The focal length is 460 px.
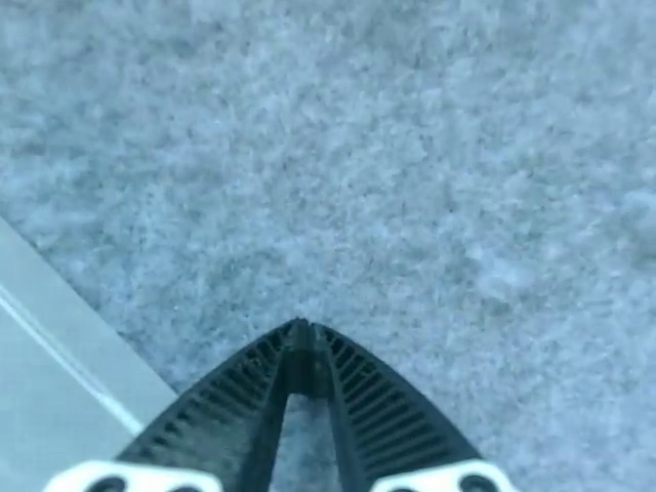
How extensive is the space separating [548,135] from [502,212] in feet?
0.09

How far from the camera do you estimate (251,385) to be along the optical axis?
102 mm

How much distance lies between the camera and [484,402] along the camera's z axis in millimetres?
133

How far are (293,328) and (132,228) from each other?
0.205 feet

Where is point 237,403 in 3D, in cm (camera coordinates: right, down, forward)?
(-2.2, 3.3, 9.7)

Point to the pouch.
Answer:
[51,347]

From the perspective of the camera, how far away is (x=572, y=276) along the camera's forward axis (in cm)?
13.3

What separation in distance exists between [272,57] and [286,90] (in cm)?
1.1

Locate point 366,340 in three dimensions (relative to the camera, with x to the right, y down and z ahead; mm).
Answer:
(8, 28, 136)

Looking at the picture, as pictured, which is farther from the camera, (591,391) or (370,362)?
(591,391)

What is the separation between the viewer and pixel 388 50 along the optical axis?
139 millimetres

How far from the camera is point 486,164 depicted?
0.14 metres

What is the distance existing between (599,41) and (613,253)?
62 mm

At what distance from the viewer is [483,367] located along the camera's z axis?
13.3cm

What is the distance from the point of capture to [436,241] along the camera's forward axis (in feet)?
0.45

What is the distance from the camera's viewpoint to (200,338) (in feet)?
0.46

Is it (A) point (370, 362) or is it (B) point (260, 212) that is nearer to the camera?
(A) point (370, 362)
